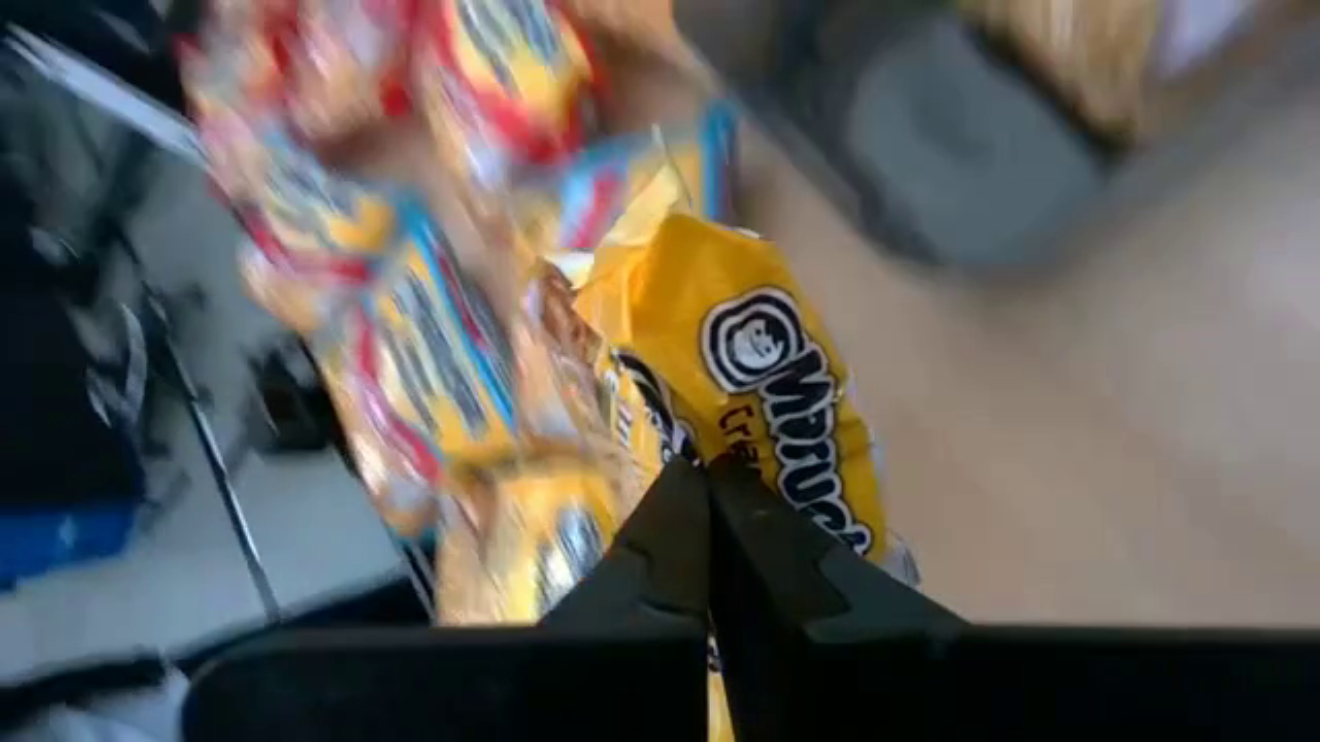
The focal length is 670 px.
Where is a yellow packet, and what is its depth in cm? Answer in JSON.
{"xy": [694, 306], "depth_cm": 9.9}
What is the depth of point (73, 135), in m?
2.307
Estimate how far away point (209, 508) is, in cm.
202.4
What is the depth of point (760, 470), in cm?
10.0
